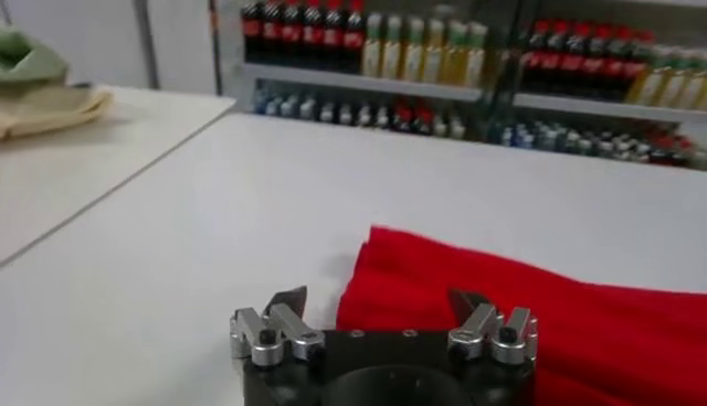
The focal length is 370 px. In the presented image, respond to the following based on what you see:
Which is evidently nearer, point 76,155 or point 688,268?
point 688,268

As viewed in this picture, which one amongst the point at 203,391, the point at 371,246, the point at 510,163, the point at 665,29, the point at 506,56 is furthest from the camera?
the point at 665,29

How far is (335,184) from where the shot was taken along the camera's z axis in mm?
415

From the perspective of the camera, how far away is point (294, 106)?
1.383 m

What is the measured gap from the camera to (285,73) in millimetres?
1293

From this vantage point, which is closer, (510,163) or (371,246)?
(371,246)

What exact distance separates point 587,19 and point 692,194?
1288 millimetres

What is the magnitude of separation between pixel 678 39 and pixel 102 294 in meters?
2.081

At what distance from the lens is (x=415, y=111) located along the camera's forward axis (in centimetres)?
142.3

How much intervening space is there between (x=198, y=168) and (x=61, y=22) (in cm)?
211.9

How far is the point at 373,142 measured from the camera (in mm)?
537

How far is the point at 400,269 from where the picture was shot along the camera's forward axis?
27.7cm

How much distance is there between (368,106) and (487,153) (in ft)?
3.409

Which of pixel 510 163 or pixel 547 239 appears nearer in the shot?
pixel 547 239

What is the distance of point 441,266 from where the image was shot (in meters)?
0.285

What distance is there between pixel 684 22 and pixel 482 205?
5.700 feet

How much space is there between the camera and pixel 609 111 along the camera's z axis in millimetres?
1296

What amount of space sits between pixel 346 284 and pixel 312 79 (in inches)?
45.62

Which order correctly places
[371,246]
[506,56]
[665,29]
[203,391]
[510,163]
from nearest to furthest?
[203,391], [371,246], [510,163], [506,56], [665,29]

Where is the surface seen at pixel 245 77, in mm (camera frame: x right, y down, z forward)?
(-403, -489, 1355)

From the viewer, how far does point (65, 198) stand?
0.337m

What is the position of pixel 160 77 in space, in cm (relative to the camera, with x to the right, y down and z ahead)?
(-104.8, -71.1, 196.4)

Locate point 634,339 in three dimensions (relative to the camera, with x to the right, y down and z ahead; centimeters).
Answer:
(19.0, 8.8, 24.4)
